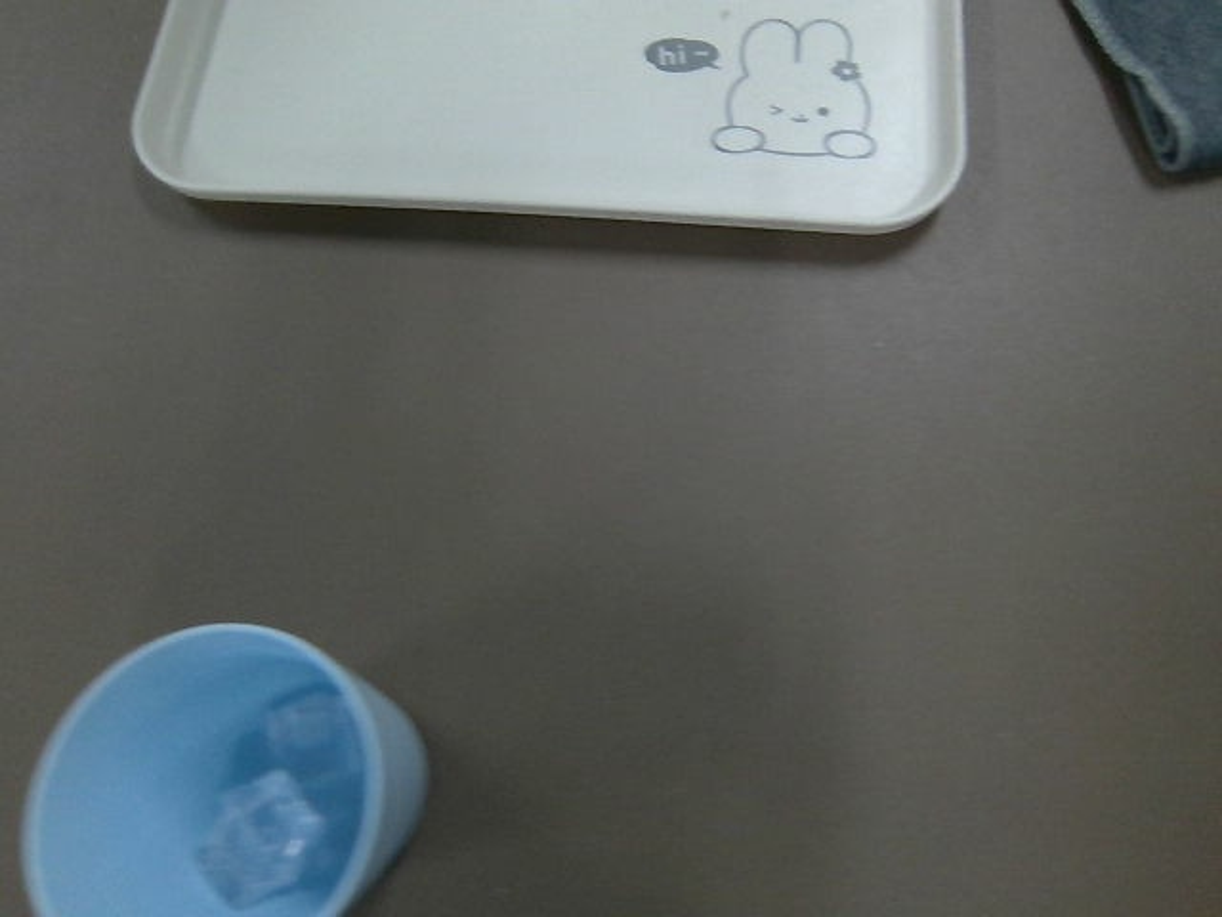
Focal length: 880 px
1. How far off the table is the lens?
~282 mm.
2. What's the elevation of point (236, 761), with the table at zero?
~21 mm.
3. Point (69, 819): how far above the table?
~75 mm.
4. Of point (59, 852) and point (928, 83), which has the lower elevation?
Point (928, 83).
